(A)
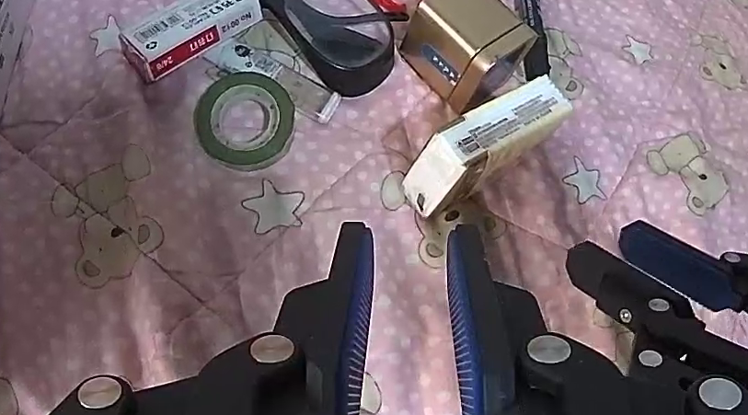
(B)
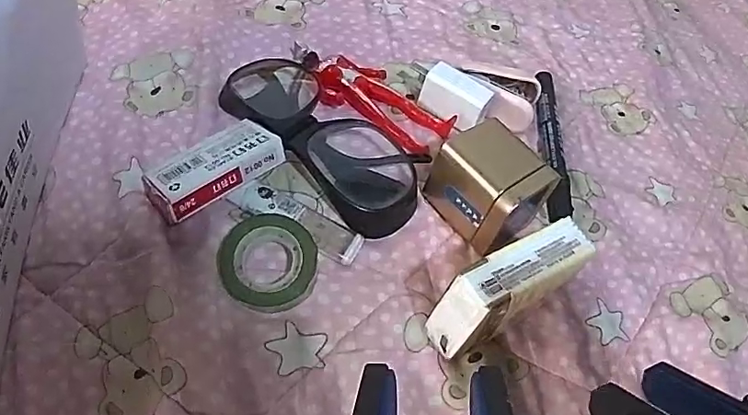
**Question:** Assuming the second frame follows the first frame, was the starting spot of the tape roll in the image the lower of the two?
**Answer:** No.

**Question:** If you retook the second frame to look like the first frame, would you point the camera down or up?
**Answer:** Down.

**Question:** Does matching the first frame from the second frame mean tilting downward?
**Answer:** Yes.

